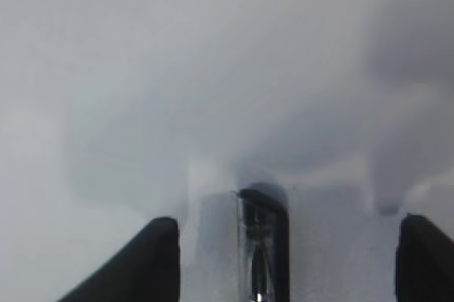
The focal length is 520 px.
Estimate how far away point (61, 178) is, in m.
0.133
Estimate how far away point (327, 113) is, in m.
0.136
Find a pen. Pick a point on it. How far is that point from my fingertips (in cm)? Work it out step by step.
Where the fingertips would meet: at (288, 253), depth ≈ 12.0 cm
Pen: at (262, 215), depth ≈ 13.4 cm
Forward = object depth - fingertip depth = 13.4 - 12.0 = 1.4 cm
Right of the fingertips ≈ -0.6 cm
Down from the fingertips ≈ -0.6 cm
Straight-line distance = sqrt(forward^2 + right^2 + down^2) = sqrt(1.4^2 + (-0.6)^2 + (-0.6)^2) = 1.6 cm
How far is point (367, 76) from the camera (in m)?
0.136
